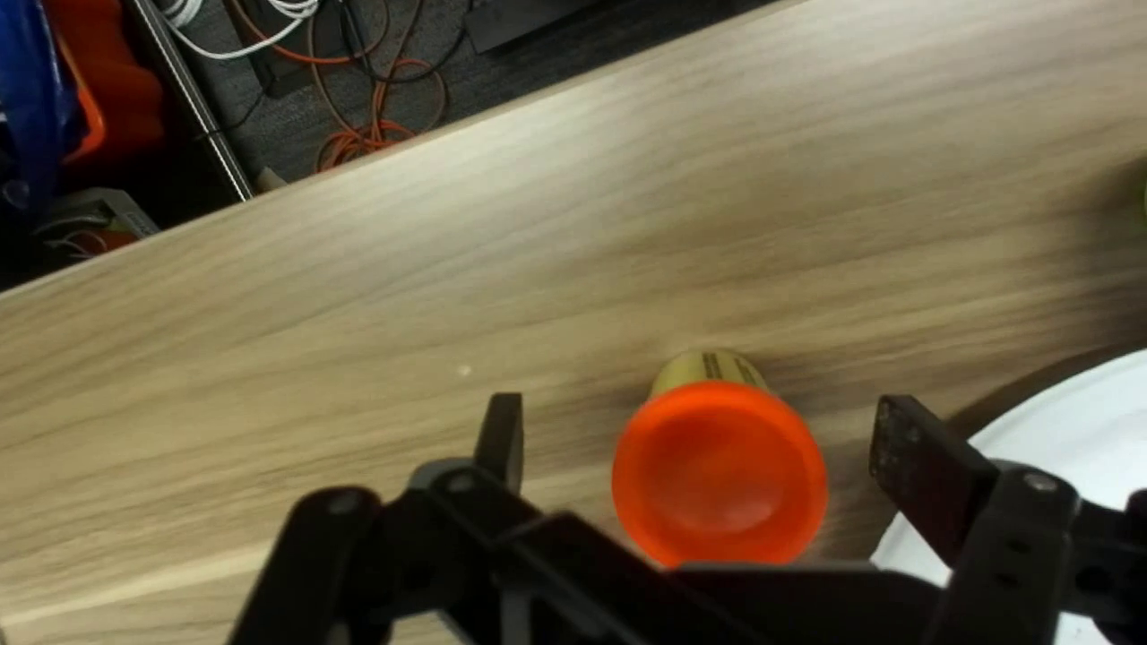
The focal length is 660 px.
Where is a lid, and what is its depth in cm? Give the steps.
Location: (719, 464)
Opposite edges: (613, 475), (824, 469)
Apparent span = sqrt((824 - 613)^2 + (475 - 469)^2) = 211 px
Actual span: about 4.9 cm
Distance from the camera = focal length * actual span / apparent span = 660 * 4.9 / 211 = 15.3 cm
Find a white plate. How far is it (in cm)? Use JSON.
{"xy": [1073, 431], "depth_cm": 17.6}
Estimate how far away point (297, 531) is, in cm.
10.0
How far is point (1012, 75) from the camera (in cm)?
17.2
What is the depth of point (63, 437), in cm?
25.5
